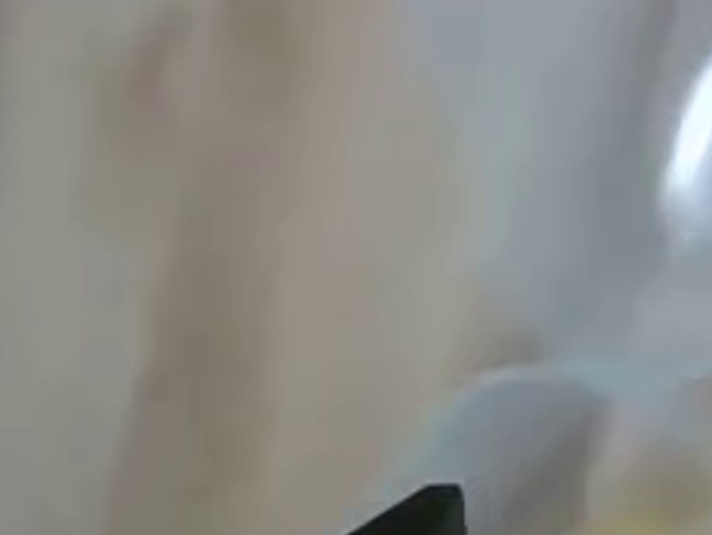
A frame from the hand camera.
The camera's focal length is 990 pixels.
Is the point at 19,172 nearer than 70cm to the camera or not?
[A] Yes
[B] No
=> [A] Yes
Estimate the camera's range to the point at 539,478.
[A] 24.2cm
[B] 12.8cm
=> [A] 24.2cm
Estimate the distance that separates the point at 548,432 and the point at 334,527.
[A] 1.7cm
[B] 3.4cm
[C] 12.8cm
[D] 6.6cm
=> [D] 6.6cm
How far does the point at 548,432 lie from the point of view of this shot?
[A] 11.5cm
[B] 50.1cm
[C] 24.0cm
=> [C] 24.0cm
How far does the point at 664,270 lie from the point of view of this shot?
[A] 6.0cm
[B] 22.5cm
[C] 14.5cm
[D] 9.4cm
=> [B] 22.5cm
